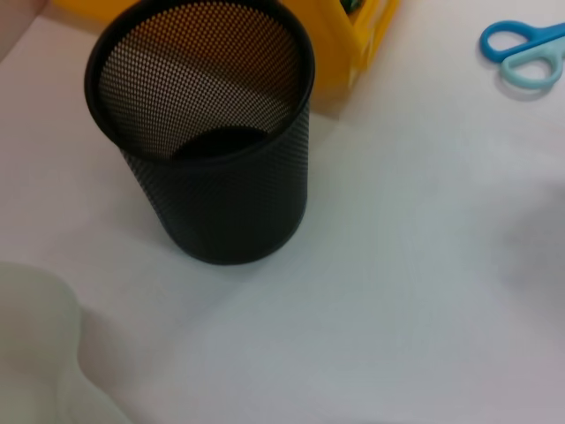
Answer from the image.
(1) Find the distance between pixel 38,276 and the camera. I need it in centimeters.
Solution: 22.0 centimeters.
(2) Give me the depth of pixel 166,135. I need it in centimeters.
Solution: 27.1 centimeters.
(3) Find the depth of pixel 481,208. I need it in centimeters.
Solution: 27.8 centimeters.
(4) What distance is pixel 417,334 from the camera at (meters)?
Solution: 0.252 meters.
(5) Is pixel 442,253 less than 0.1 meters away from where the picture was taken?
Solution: Nope.
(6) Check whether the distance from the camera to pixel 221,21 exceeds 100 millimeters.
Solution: Yep.
